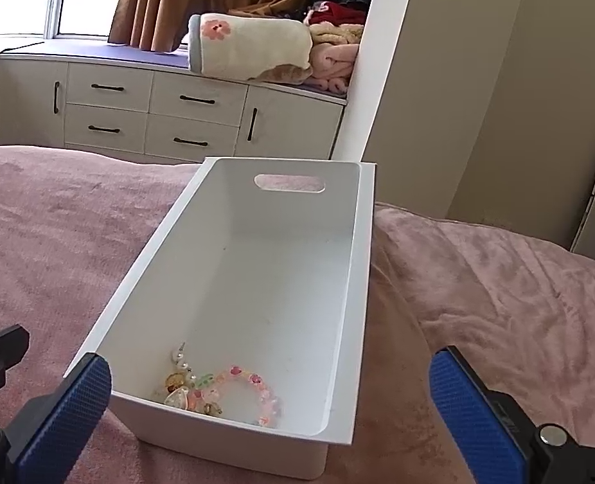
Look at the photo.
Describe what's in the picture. A long white bin holding some beaded jewelry sits on a pink bedspread between two blue gripper fingers, with white cabinets and folded blankets by a window behind.
Give me the depth of the spot at (302,430). Report lengths in m. A rough figure will do. about 0.3 m
please estimate depth for the long white bin near (356,261)
Report lengths in m. A rough figure will do. about 0.3 m
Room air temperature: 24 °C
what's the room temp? 24 °C
For this image, determine the depth of the pink bedspread near (529,326). Report lengths in m. A rough figure will do. about 0.5 m
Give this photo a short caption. Beaded jewelry in a white bin on a bed
How far away from the viewer does the spot at (175,77) sit? Report lengths in m. A rough figure will do. about 1.3 m
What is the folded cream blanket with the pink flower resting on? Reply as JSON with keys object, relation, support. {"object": "folded cream blanket", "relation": "on", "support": "white cabinet"}
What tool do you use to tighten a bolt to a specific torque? A torque wrench
